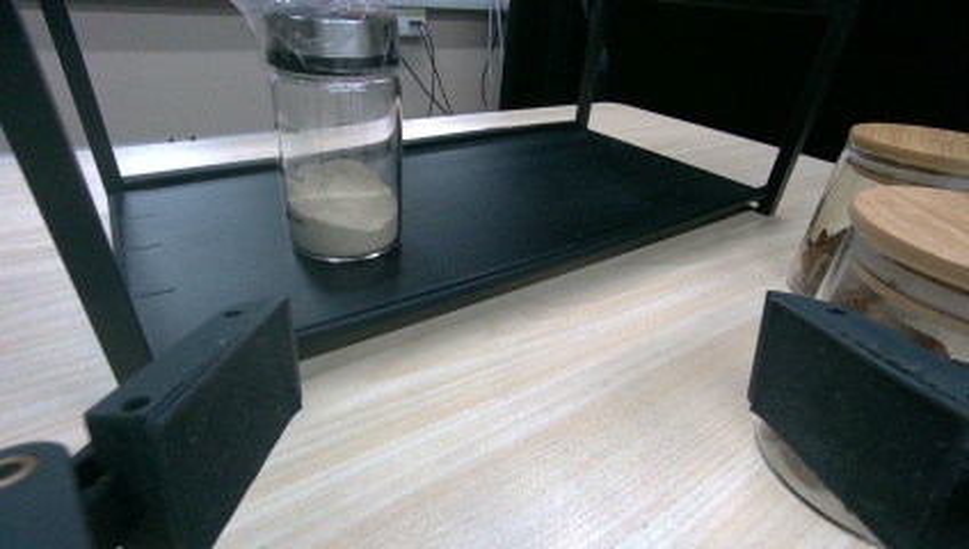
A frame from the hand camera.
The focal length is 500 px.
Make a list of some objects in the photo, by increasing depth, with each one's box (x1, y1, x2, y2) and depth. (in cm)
1. glass jar with wooden lid: [818, 185, 969, 366]; 11.5 cm
2. glass jar with powder: [265, 0, 402, 263]; 19.9 cm
3. black metal shelf rack: [0, 0, 855, 380]; 30.3 cm

